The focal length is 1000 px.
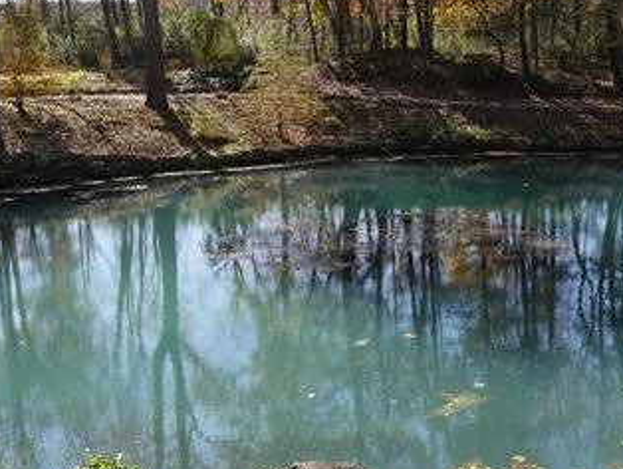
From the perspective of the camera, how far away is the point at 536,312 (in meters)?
14.1

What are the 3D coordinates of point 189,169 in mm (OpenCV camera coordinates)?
(-3463, -1838, 29429)

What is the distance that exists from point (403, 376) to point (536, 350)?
1875 mm

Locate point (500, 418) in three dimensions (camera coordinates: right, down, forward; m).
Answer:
(1.96, 1.90, 10.19)

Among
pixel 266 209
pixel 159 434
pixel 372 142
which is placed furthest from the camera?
pixel 372 142

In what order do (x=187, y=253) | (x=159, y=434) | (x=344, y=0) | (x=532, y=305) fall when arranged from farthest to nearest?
1. (x=344, y=0)
2. (x=187, y=253)
3. (x=532, y=305)
4. (x=159, y=434)

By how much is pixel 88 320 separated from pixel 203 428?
4.98 meters

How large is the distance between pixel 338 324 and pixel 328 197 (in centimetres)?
1145

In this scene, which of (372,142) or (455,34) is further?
(455,34)

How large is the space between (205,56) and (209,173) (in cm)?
1003

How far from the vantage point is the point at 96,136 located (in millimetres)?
29058

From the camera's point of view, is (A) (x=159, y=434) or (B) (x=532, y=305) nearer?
(A) (x=159, y=434)

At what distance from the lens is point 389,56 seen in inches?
1500

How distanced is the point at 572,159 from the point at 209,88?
12619 millimetres

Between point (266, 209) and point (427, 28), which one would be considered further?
point (427, 28)

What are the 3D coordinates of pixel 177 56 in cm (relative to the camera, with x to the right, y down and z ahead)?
(-526, -705, 4104)

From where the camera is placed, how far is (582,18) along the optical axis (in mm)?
37597

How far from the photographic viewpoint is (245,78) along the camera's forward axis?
36.0 meters

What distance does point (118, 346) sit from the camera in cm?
1367

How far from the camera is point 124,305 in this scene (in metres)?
15.9

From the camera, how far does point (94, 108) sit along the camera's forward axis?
3050 cm

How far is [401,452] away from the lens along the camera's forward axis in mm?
9652

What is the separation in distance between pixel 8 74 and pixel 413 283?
16859 millimetres
